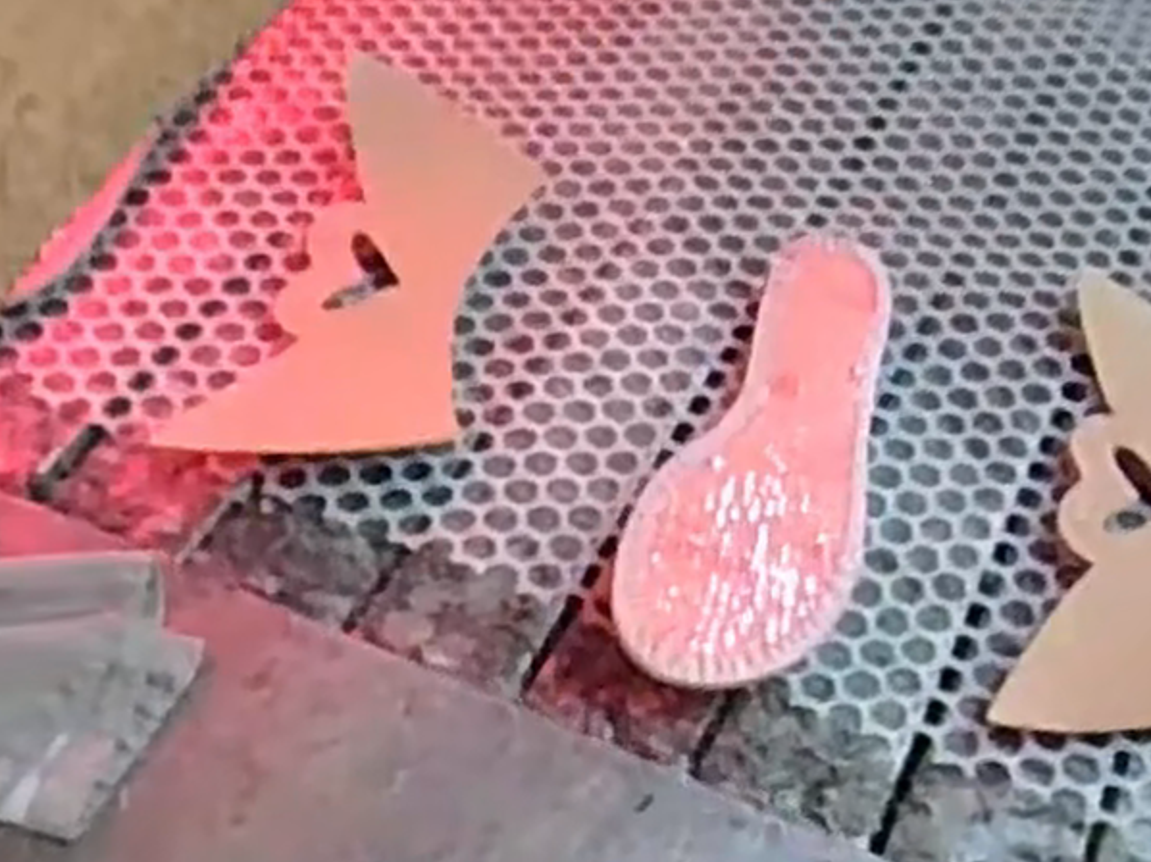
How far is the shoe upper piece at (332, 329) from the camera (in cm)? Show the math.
Opposite edges: (408, 70), (206, 454)
Actual size ≈ 17.7 cm
Size in pixels = √((408 − 206)² + (454 − 70)²) = 434 px
Focal length ≈ 1530 px
Depth = focal length × actual size ÷ size in pixels = 1530 × 17.7 ÷ 434 = 62.4 cm
